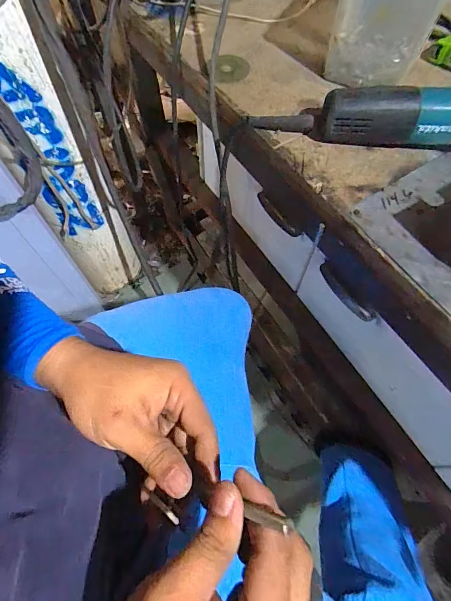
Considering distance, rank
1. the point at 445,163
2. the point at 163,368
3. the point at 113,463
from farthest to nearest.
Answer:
the point at 445,163 → the point at 113,463 → the point at 163,368

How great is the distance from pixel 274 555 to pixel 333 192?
0.357 m

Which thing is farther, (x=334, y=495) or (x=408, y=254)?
(x=334, y=495)

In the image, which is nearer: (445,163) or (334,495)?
(445,163)

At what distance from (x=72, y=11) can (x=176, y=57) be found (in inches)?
13.16

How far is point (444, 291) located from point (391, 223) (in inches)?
3.57

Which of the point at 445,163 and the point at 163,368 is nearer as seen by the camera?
the point at 163,368

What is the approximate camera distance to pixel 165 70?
593 mm

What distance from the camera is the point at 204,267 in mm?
1261

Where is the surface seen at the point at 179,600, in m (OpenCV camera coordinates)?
(-0.024, 0.151, 0.201)

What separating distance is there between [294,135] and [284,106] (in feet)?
0.200

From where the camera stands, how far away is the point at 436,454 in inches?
22.09

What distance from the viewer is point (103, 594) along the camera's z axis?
28.5 centimetres

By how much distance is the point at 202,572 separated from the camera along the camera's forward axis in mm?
211

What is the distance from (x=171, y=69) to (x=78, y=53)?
37.4 cm

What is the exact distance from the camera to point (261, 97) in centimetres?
50.0

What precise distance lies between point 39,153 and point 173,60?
336mm

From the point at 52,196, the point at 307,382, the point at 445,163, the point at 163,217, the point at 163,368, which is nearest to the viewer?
the point at 163,368

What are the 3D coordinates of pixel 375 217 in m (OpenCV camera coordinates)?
(0.169, -0.097, 0.408)

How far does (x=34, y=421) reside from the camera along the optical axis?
0.910 feet

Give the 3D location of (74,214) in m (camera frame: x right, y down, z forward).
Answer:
(-0.387, -0.224, 0.888)

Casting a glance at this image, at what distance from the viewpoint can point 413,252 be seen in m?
0.389

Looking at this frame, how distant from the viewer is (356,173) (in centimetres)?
43.7
